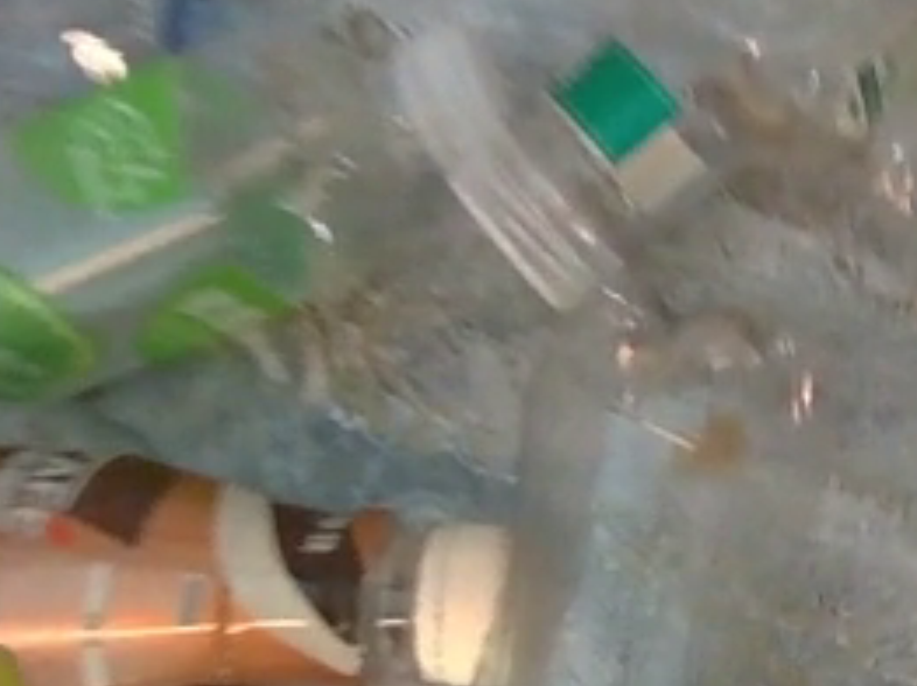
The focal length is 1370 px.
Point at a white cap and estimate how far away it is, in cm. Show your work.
Position in the image: (463, 558)
Edges: (460, 526), (460, 684)
Size in pixels = 684 - 526 = 158 px
Actual size ≈ 3.1 cm
Distance from the camera = focal length · actual size / size in pixels = 1370 · 3.1 / 158 = 26.9 cm
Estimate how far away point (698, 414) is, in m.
0.31
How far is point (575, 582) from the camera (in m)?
0.30
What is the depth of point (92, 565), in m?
0.27
